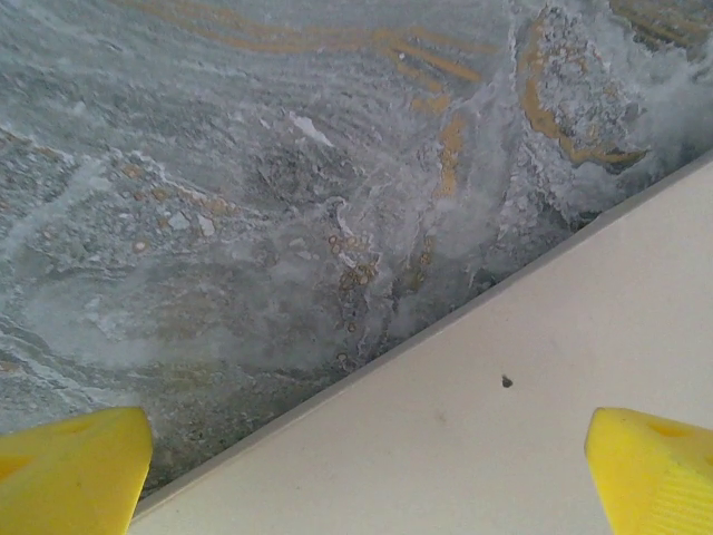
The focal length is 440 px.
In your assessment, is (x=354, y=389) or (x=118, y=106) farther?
(x=354, y=389)

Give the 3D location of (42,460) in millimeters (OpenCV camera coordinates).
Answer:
(-50, 30, 67)

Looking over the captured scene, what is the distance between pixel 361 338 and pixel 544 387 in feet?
0.24

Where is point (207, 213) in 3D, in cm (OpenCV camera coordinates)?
(-4.2, -1.5, 11.8)

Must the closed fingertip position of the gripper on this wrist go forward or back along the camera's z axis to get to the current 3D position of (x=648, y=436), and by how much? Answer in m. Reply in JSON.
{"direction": "back", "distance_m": 0.019}

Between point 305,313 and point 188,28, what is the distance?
81 mm

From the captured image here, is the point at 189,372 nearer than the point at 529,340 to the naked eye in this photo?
Yes

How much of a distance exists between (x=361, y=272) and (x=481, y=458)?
8.4cm

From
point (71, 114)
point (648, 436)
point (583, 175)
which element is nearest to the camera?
point (648, 436)

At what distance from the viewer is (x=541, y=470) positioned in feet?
0.52

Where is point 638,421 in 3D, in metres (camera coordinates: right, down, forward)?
(0.051, 0.029, 0.080)

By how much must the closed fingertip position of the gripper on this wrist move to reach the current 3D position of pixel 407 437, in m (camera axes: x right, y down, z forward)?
(0.014, 0.023, 0.056)

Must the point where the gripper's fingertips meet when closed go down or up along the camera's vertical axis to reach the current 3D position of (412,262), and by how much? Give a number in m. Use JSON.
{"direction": "up", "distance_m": 0.037}

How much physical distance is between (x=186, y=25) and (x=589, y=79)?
11.3cm

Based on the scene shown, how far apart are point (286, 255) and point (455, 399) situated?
0.08 metres

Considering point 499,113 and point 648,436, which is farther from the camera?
point 499,113

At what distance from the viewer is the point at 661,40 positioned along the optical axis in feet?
0.42

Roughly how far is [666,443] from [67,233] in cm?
14.1

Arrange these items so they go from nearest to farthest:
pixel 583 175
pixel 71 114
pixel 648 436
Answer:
pixel 648 436, pixel 71 114, pixel 583 175

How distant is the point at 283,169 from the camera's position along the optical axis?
0.391ft

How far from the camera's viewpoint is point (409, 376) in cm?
14.2

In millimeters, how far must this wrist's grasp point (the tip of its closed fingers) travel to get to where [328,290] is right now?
46

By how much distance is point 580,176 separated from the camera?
0.431 ft

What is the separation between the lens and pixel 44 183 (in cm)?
11.2

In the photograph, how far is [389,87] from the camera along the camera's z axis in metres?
0.12

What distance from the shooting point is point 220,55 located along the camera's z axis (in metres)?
0.11

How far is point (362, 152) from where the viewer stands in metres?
0.12
